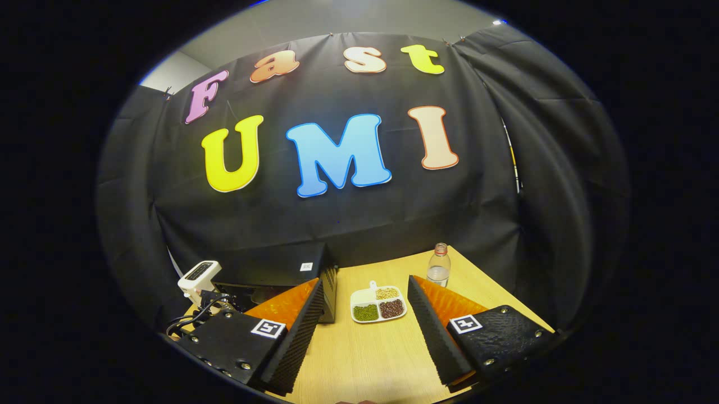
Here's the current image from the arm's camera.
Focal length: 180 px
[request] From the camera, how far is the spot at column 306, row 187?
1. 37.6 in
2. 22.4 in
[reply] 2
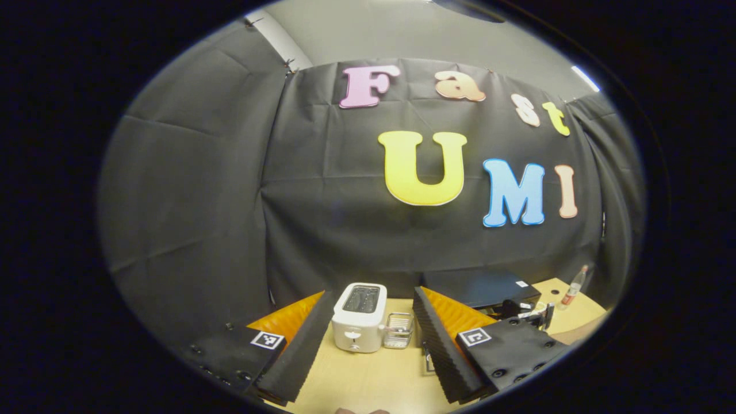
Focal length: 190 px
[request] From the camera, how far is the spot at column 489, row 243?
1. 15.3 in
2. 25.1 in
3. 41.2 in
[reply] 2
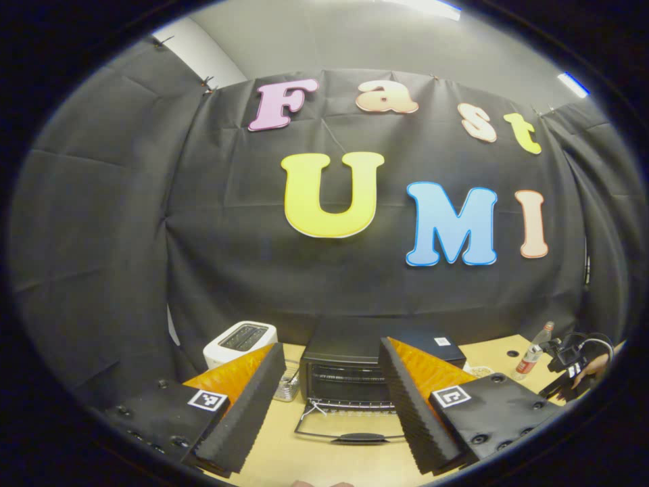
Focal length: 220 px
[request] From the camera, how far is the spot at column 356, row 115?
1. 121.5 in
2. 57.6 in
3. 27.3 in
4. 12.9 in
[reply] 3
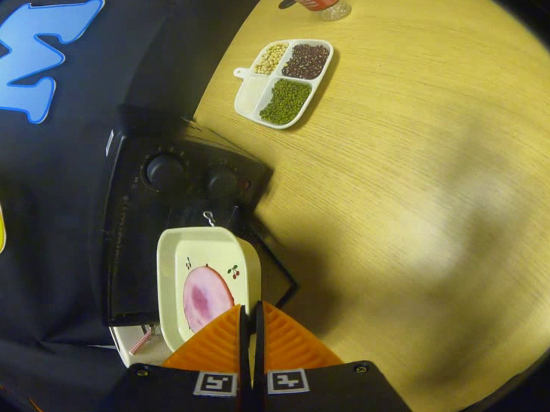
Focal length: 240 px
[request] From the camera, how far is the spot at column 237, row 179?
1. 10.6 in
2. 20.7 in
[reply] 1
